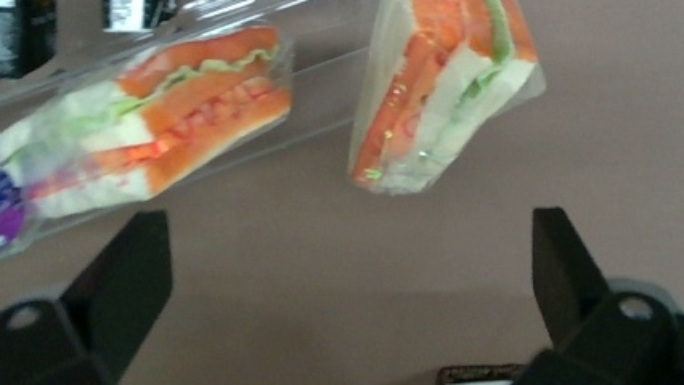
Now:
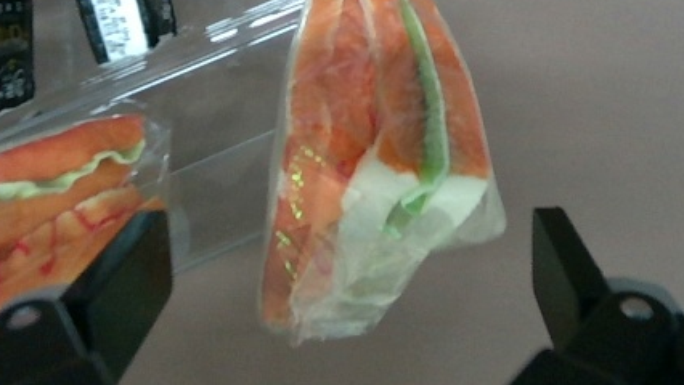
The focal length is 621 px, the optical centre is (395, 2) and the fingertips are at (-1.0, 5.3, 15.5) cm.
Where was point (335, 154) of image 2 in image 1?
[440, 45]
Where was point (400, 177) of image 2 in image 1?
[481, 59]
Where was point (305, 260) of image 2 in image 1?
[399, 125]
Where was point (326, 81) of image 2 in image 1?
[430, 2]
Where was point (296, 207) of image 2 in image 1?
[403, 84]
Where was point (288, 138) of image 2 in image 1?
[408, 35]
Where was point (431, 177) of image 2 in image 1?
[499, 60]
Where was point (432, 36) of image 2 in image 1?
out of view
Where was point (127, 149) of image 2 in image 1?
[269, 50]
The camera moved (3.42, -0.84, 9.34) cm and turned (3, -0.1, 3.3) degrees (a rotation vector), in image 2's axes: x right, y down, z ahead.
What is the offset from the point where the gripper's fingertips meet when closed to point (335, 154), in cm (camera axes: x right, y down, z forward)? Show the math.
In image 1: (440, 45)
Lens distortion: small
With the camera's turn undone = (440, 45) rotated by (-3, 0.1, -3.3) degrees = (445, 75)
Parallax in x = 445 − 335 = 110 px
Pixels from centre = 445 − 395 = 50 px
Depth = (focal length × move right − pixels from centre × move ahead) / parallax = (621 × 3.42 − 50 × 9.34) / 110 = (2123.82 − 467) / 110 = 1656.82 / 110 = 15.1 cm
Right of the camera = (x − centre x) × depth / focal length = (335 − 395) × 15.1 / 621 = -1.5 cm
Down from the camera = (y − centre y) × depth / focal length = (154 − 2) × 15.1 / 621 = 3.7 cm
Offset = (right, down, depth) − fingertips = (-1.5, 3.7, 15.1) − (-1.0, 5.3, 15.5) = (-0.5, -1.6, -0.4) cm
Would closing now pinch that exact spot? maybe
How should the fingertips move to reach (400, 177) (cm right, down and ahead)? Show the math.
In image 1: (481, 59)
Lens distortion: small
With the camera's turn undone = (481, 59) rotated by (-3, 0.1, -3.3) degrees = (487, 87)
Parallax in y = 87 − 177 = -90 px
Pixels from centre = 87 − 2 = 85 px
Depth = (focal length × move down − pixels from centre × move ahead) / parallax = (621 × (-0.84) − 85 × 9.34) / (-90) = (-521.64 − 793.9) / (-90) = -1315.54 / (-90) = 14.6 cm
Right of the camera = (x − centre x) × depth / focal length = (400 − 395) × 14.6 / 621 = 0.1 cm
Down from the camera = (y − centre y) × depth / focal length = (177 − 2) × 14.6 / 621 = 4.1 cm
Offset = (right, down, depth) − fingertips = (0.1, 4.1, 14.6) − (-1.0, 5.3, 15.5) = (1.1, -1.2, -0.9) cm
Would closing now pinch that exact spot? maybe
